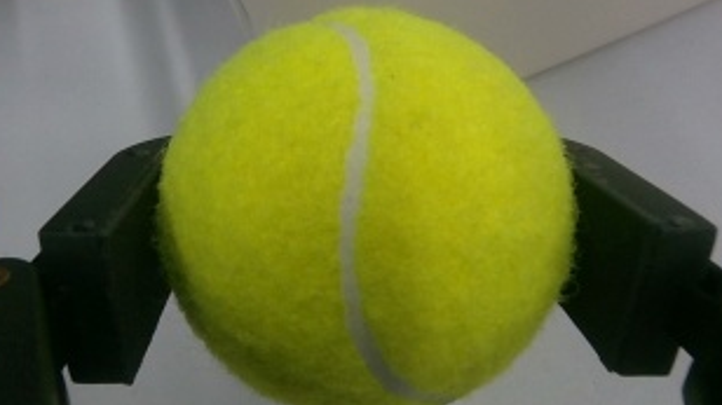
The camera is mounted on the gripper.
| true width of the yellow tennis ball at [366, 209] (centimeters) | 6 |
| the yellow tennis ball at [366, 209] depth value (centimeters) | 7 |
